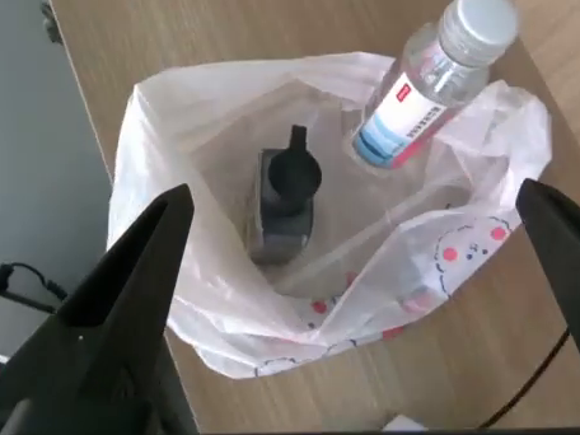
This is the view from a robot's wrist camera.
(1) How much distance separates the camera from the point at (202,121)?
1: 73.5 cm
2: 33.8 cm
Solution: 2
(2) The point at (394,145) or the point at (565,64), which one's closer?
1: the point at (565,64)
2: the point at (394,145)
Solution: 2
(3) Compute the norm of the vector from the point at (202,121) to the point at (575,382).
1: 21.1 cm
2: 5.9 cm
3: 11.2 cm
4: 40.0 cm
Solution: 4
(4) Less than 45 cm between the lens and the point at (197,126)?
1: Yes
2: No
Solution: 1
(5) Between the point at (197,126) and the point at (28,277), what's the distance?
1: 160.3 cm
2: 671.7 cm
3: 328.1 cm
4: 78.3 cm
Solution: 4
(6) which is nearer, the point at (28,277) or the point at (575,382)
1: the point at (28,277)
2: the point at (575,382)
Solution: 2
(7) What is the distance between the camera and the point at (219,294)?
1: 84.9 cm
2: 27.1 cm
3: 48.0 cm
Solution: 2
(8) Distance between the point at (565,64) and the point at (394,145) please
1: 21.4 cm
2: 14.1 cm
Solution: 1
